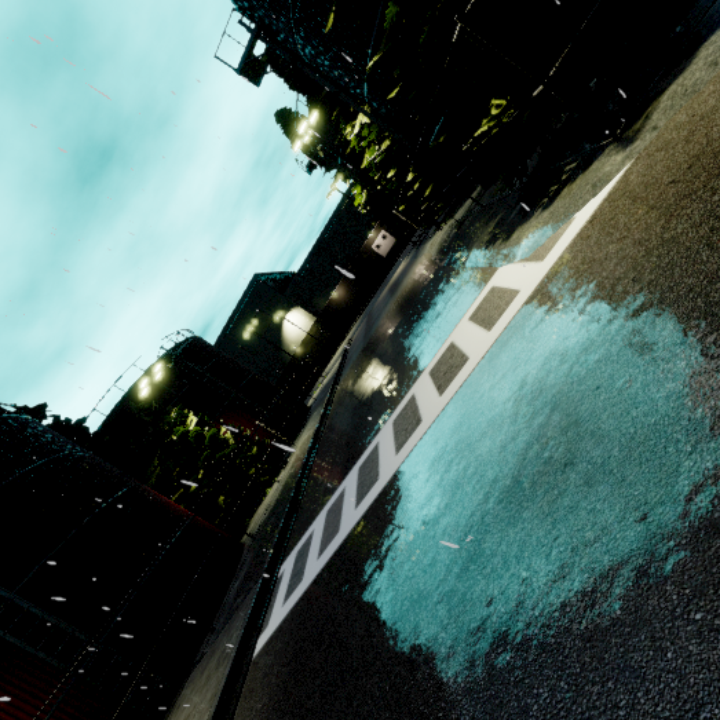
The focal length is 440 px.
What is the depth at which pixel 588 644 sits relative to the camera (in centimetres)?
256

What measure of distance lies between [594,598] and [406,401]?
731 cm

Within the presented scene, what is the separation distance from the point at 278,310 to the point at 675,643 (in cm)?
6471

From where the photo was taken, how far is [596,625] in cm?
259

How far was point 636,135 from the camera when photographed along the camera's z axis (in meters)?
6.83

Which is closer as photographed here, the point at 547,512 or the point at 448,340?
the point at 547,512

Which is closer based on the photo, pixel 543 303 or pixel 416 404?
pixel 543 303

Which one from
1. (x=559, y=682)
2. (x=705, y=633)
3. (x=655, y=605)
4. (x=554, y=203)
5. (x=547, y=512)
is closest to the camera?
(x=705, y=633)

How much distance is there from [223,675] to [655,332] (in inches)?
389

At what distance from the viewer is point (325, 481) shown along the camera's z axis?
13076mm

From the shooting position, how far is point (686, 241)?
4.19m

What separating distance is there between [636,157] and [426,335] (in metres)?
6.77

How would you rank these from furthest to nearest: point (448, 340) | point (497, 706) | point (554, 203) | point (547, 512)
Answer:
point (448, 340) → point (554, 203) → point (547, 512) → point (497, 706)

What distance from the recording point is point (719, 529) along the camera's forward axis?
7.65ft

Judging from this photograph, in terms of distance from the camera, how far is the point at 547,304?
618 cm

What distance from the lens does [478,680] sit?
3.12 metres

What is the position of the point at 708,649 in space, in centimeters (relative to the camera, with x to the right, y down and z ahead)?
(162, 135, 204)

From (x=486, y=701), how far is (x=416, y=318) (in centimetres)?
1364

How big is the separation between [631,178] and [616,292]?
2.52m

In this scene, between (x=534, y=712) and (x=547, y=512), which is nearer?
(x=534, y=712)

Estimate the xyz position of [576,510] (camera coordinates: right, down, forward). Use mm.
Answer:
(1631, 1139, 3319)

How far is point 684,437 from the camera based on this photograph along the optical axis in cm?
288

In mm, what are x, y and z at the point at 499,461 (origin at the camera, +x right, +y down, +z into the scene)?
(1503, 1110, 4756)
